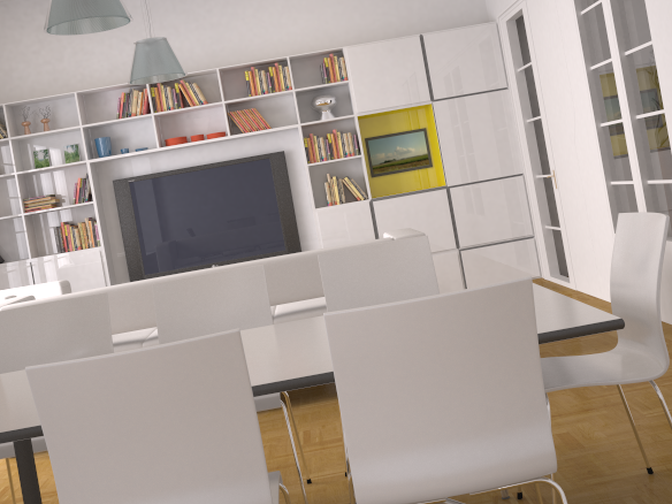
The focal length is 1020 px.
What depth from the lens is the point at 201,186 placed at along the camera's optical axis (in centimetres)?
977

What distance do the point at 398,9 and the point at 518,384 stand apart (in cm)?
800

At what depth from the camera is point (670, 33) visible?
540 centimetres

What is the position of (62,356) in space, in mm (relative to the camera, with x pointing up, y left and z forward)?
(-424, 1121, 4252)

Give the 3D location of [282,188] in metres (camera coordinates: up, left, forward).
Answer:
(0.62, 0.51, 9.80)

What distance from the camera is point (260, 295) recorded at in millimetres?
4274

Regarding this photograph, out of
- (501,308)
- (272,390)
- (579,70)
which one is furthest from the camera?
(579,70)

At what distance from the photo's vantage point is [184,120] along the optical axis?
9803 millimetres

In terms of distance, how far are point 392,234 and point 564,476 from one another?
259cm

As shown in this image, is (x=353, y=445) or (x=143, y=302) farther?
(x=143, y=302)

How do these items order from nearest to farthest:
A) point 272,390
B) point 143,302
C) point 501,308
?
point 501,308 → point 272,390 → point 143,302

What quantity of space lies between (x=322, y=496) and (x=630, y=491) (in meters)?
1.21

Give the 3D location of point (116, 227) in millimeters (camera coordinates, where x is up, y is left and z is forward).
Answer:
(241, 2104, 9845)

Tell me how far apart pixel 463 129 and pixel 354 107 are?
1047mm

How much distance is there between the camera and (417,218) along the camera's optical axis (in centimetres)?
963

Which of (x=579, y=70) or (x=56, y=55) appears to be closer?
(x=579, y=70)

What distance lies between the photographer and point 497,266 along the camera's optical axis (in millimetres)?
9683

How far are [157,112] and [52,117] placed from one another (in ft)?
3.46

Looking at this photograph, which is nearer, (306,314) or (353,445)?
(353,445)

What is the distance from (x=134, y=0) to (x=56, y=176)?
1.86 metres

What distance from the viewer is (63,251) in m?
9.62

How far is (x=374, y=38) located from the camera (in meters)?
9.90

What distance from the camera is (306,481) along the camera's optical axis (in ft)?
14.3
